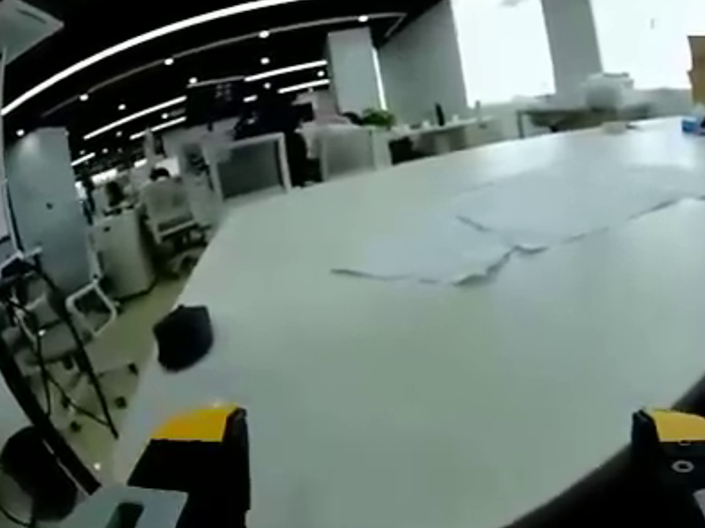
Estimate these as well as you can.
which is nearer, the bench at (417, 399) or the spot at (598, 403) The spot at (598, 403).
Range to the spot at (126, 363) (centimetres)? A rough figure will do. 206 cm.
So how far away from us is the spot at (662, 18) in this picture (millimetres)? 1543 mm.
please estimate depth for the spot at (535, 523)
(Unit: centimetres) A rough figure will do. 13 cm.
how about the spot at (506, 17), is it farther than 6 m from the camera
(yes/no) No.
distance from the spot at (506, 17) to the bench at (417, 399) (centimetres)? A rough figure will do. 438 cm.
